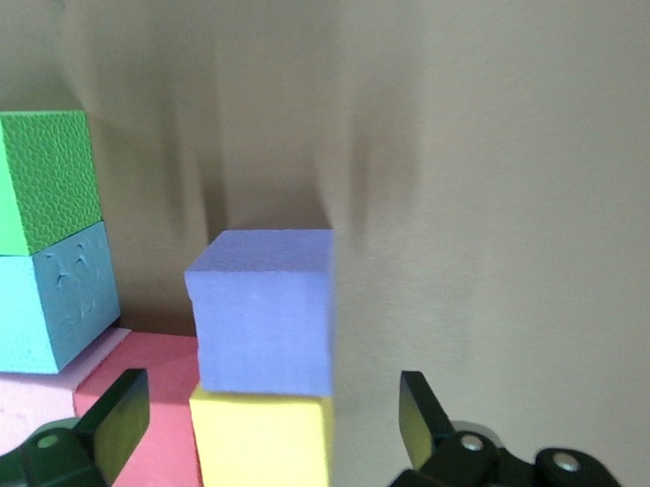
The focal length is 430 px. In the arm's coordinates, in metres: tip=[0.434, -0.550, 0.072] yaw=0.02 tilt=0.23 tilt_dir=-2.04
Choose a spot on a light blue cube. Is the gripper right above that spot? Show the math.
Light blue cube: pixel (28, 294)
Spot straight below the gripper: (281, 365)
Error right in the picture ≈ -0.115 m
Error up in the picture ≈ 0.028 m
Picture right, in the arm's axes = (cos(yaw), sin(yaw)) = (cos(0.02), sin(0.02)) = (1.000, 0.020)
Picture up, in the arm's axes = (-sin(yaw), cos(yaw)) = (-0.020, 1.000)
Move = error right × picture right + error up × picture up = -0.115 × (1.000, 0.020) + 0.028 × (-0.020, 1.000) = (-0.116, 0.026) m
New position = tip + move = (0.434, -0.550) + (-0.116, 0.026) = (0.318, -0.524) m
Length of the move = √((-0.116)² + 0.026²) = 0.119 m
Lined up (within 0.02 m)? 0.119 ≥ 0.02, so no
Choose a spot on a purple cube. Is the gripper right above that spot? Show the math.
Purple cube: pixel (262, 310)
Spot straight below the gripper: (281, 365)
Error right in the picture ≈ -0.007 m
Error up in the picture ≈ 0.025 m
Picture right, in the arm's axes = (cos(yaw), sin(yaw)) = (cos(0.02), sin(0.02)) = (1.000, 0.020)
Picture up, in the arm's axes = (-sin(yaw), cos(yaw)) = (-0.020, 1.000)
Move = error right × picture right + error up × picture up = -0.007 × (1.000, 0.020) + 0.025 × (-0.020, 1.000) = (-0.007, 0.025) m
New position = tip + move = (0.434, -0.550) + (-0.007, 0.025) = (0.427, -0.525) m
Length of the move = √((-0.007)² + 0.025²) = 0.026 m
Lined up (within 0.02 m)? 0.026 ≥ 0.02, so no
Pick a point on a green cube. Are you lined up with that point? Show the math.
Green cube: pixel (17, 180)
Spot straight below the gripper: (281, 365)
Error right in the picture ≈ -0.110 m
Error up in the picture ≈ 0.079 m
Picture right, in the arm's axes = (cos(yaw), sin(yaw)) = (cos(0.02), sin(0.02)) = (1.000, 0.020)
Picture up, in the arm's axes = (-sin(yaw), cos(yaw)) = (-0.020, 1.000)
Move = error right × picture right + error up × picture up = -0.110 × (1.000, 0.020) + 0.079 × (-0.020, 1.000) = (-0.112, 0.077) m
New position = tip + move = (0.434, -0.550) + (-0.112, 0.077) = (0.322, -0.473) m
Length of the move = √((-0.112)² + 0.077²) = 0.136 m
Lined up (within 0.02 m)? 0.136 ≥ 0.02, so no
